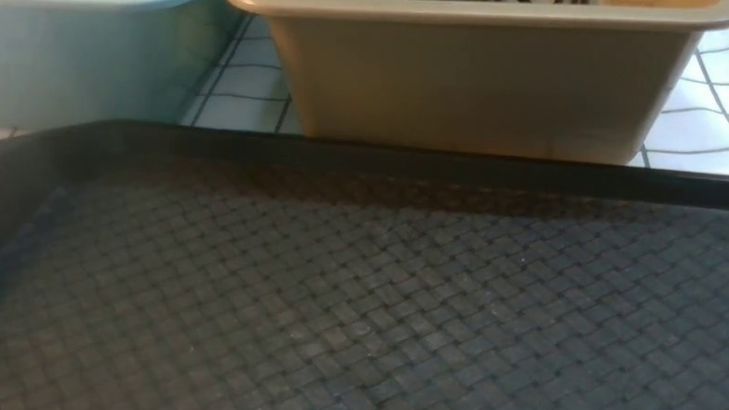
What distance separates the spot at (367, 197) from the camera? In inches, please.

16.2

Range to the spot at (556, 104)? In inches, please.

15.8

quick q: the spot at (23, 251) under 20 inches from the cam? True or false?

true

what's the real distance the spot at (414, 65) to the spot at (23, 251)
In inches, please.

7.8

How far back from the lens is the spot at (518, 336)? In inches, please.

13.0

Please report the distance between the lens and the spot at (414, 65). In inches, please.

15.5

Not the pixel distance, the real one: how far is the spot at (556, 104) from the spot at (44, 162)? In inches, please.

9.9

